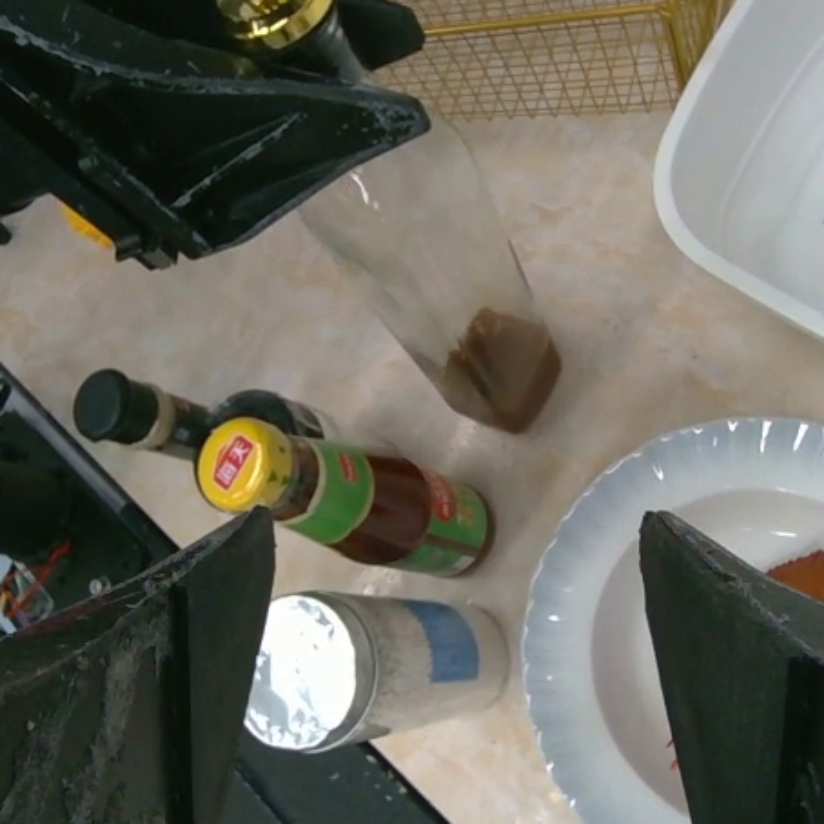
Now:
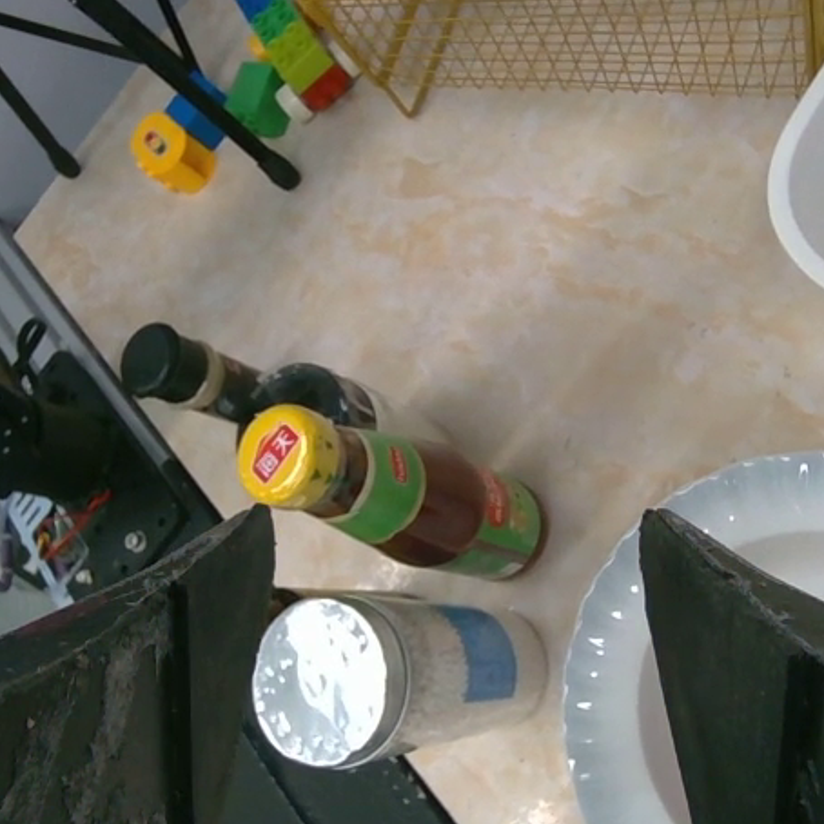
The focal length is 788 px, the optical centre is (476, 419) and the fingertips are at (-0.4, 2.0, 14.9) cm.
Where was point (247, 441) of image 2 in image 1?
[206, 456]
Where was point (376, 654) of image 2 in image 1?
[344, 639]
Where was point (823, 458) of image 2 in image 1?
[730, 427]
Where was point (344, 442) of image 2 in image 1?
[295, 448]
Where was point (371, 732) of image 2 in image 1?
[344, 713]
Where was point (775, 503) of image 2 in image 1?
[695, 471]
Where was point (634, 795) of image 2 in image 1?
[598, 755]
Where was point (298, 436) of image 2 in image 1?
[253, 444]
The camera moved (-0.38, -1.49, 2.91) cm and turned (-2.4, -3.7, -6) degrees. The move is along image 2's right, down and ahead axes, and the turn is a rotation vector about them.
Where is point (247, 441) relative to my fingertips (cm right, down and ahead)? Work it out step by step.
Same point in image 1: (206, 456)
Lens distortion: small
With the camera's turn undone = (206, 456) rotated by (2.4, 3.7, 6) degrees = (261, 397)
Parallax in y = 397 - 441 = -44 px
Pixels from centre = 397 - 419 = -22 px
Depth = (focal length * move down - pixels from centre * move ahead) / parallax = (788 * (-1.49) - (-22) * 2.91) / (-44) = (-1174.12 - (-64.02)) / (-44) = -1110.1 / (-44) = 25.2 cm
Right of the camera = (x - centre x) * depth / focal length = (247 - 476) * 25.2 / 788 = -7.3 cm
Down from the camera = (y - centre y) * depth / focal length = (441 - 419) * 25.2 / 788 = 0.7 cm
From the fingertips = (right, down, depth) - fingertips = (-7.3, 0.7, 25.2) - (-0.4, 2.0, 14.9) = (-6.9, -1.3, 10.3) cm
Would the fingertips close on that exact spot? no
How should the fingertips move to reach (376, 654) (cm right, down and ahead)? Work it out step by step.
Same point in image 1: (344, 639)
Lens distortion: small
With the camera's turn undone = (344, 639) rotated by (2.4, 3.7, 6) degrees = (377, 590)
Parallax in y = 590 - 654 = -64 px
Pixels from centre = 590 - 419 = 171 px
Depth = (focal length * move down - pixels from centre * move ahead) / parallax = (788 * (-1.49) - 171 * 2.91) / (-64) = (-1174.12 - 497.61) / (-64) = -1671.73 / (-64) = 26.1 cm
Right of the camera = (x - centre x) * depth / focal length = (376 - 476) * 26.1 / 788 = -3.3 cm
Down from the camera = (y - centre y) * depth / focal length = (654 - 419) * 26.1 / 788 = 7.8 cm
From the fingertips = (right, down, depth) - fingertips = (-3.3, 7.8, 26.1) - (-0.4, 2.0, 14.9) = (-2.9, 5.8, 11.2) cm
Would the fingertips close on that exact spot? no
